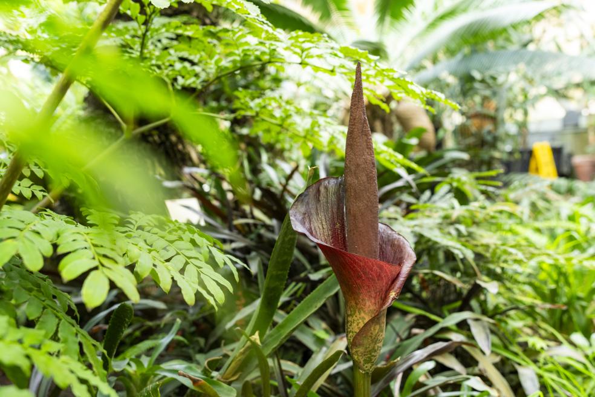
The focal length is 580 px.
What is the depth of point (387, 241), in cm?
102.0
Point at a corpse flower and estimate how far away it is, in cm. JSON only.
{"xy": [357, 238], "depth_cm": 93.3}
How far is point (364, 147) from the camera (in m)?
0.910
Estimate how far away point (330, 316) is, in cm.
168.4
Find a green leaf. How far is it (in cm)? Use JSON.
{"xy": [274, 278], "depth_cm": 113.5}
